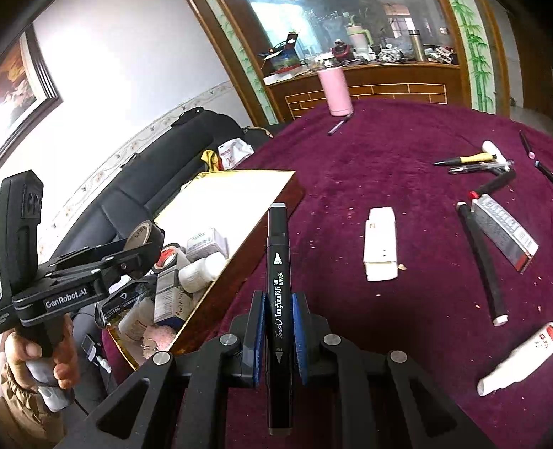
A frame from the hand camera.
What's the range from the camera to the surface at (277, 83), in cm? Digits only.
120.5
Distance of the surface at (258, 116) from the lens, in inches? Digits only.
62.8
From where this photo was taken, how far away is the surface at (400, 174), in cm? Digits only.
28.0
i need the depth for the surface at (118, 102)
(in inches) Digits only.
38.1
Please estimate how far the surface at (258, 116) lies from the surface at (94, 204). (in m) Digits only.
1.330
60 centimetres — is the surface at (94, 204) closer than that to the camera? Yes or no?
No.
